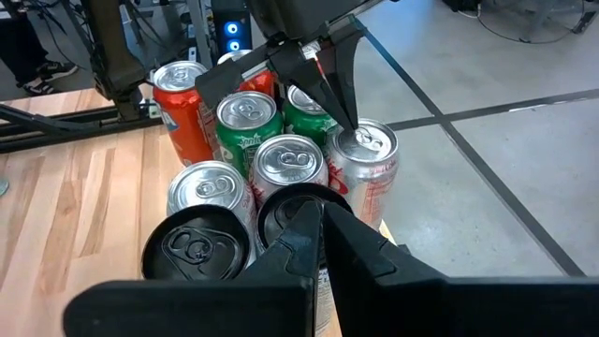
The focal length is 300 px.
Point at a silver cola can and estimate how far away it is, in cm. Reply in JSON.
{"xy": [287, 164], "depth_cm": 23.9}
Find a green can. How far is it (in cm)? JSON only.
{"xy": [250, 120], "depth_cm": 27.2}
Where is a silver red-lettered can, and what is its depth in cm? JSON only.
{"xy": [360, 151], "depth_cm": 25.3}
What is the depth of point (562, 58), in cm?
249.9
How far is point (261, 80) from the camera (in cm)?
32.0
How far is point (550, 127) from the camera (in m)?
1.932
